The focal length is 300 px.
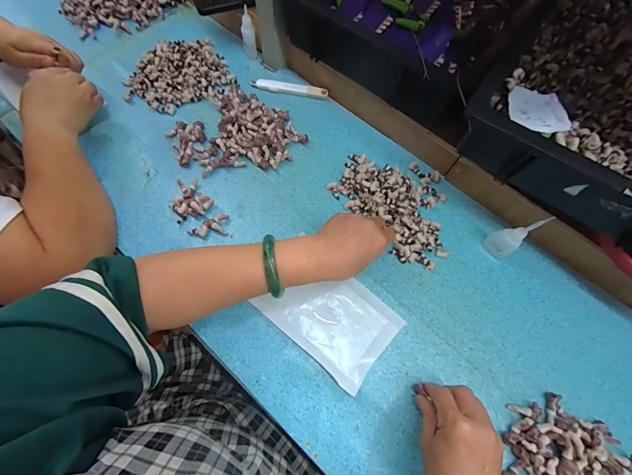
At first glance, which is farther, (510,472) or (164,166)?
(164,166)

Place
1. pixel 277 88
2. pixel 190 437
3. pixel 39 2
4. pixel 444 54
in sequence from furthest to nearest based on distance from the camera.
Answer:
pixel 39 2, pixel 277 88, pixel 444 54, pixel 190 437

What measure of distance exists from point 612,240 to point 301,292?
37.4 centimetres

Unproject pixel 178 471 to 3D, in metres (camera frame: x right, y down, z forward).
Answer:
(-0.099, 0.168, 0.218)

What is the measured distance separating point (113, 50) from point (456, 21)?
60.2 centimetres

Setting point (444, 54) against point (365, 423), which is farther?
point (444, 54)

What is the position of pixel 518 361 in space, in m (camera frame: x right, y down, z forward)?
(0.263, 0.161, 0.392)

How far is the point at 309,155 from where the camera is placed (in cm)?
49.7

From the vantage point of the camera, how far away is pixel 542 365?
39.1cm

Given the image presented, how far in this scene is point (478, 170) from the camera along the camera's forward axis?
0.436 meters

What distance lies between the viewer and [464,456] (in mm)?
276

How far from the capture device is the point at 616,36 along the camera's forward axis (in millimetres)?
387

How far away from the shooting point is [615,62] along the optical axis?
15.08 inches

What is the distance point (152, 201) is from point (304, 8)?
1.169ft

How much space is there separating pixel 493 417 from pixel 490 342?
3.43 inches

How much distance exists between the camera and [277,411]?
36.2cm

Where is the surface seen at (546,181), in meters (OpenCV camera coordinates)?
(0.257, -0.062, 0.338)

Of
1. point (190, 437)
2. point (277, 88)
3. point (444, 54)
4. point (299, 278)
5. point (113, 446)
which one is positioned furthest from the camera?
point (277, 88)

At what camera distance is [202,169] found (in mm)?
475

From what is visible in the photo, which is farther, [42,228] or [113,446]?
[42,228]

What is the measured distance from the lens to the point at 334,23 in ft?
1.367

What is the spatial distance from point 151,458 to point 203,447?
0.128ft

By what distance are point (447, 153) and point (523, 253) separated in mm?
184
